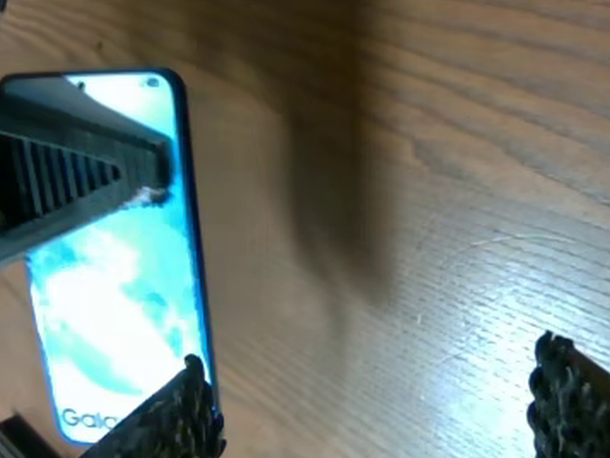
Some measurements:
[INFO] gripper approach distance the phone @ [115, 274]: 11.2 centimetres.
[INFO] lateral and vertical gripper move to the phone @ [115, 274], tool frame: Left by 9.4 centimetres / down by 4.5 centimetres.
